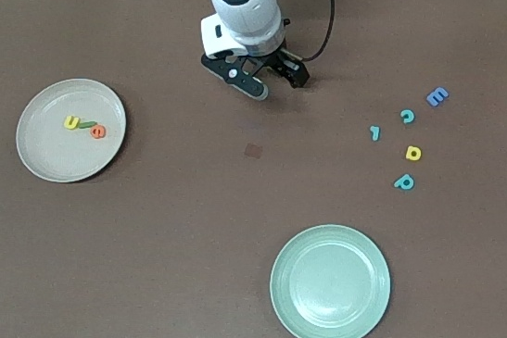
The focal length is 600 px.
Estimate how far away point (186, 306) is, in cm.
101.9
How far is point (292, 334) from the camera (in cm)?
99.2
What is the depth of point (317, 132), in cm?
112.4
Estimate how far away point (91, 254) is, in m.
1.048
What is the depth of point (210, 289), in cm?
102.9
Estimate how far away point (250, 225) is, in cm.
106.6
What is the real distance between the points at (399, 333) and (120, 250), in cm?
50.0
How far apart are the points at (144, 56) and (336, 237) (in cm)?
51.7
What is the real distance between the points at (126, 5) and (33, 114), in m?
0.278
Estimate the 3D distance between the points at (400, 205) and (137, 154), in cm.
48.9
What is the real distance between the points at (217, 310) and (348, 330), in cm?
22.4
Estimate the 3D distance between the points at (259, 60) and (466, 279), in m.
0.508
